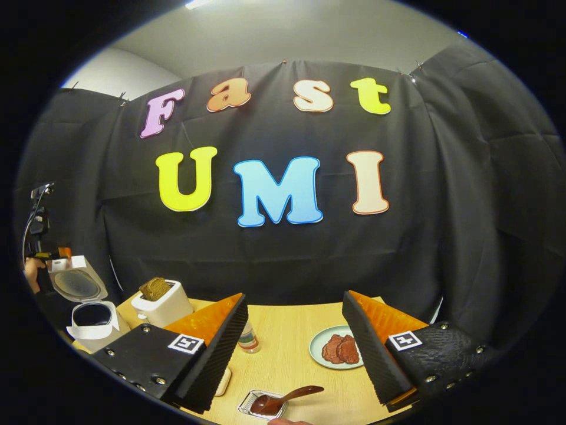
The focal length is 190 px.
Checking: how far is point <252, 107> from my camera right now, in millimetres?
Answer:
I'd estimate 761 millimetres.
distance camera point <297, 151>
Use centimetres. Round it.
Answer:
Depth: 74 centimetres.
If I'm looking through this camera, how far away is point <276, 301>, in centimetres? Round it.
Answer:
Point <276, 301> sits about 73 centimetres away.
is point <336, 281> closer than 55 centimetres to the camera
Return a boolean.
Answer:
False
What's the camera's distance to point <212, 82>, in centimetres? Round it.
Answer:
Around 77 centimetres.
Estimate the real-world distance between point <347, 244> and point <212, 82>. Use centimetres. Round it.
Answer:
Straight line: 118 centimetres.
